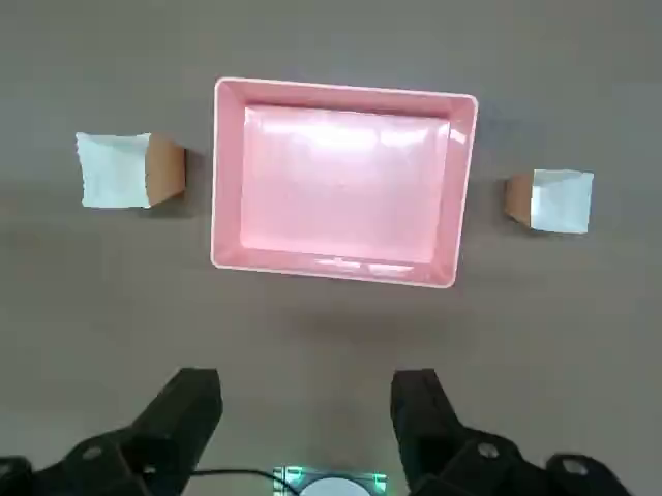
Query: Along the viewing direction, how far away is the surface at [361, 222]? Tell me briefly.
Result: The camera is separated from the surface at [361, 222] by 60.7 cm.
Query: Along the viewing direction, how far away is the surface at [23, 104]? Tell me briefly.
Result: The camera is separated from the surface at [23, 104] by 60.2 cm.
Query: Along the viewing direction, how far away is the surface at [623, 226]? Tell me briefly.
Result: The camera is separated from the surface at [623, 226] by 58.7 cm.
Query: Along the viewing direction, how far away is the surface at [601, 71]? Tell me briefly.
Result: The camera is separated from the surface at [601, 71] by 54.9 cm.
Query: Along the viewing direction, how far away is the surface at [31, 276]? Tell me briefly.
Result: The camera is separated from the surface at [31, 276] by 65.6 cm.
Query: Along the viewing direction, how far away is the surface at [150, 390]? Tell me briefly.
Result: The camera is separated from the surface at [150, 390] by 68.5 cm.
